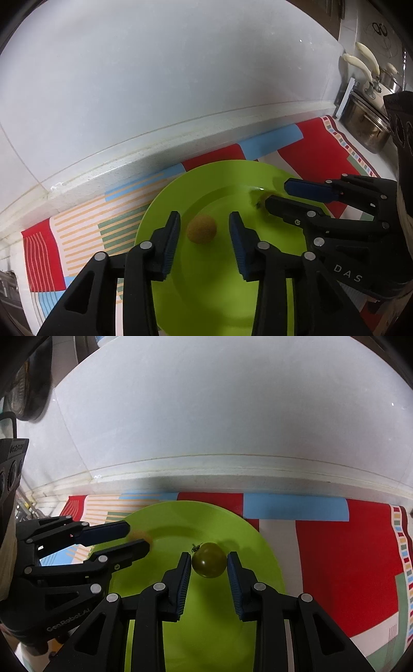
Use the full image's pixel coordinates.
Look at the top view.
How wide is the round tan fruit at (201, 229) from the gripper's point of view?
2.8 cm

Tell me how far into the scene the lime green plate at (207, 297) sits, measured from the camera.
11.1 cm

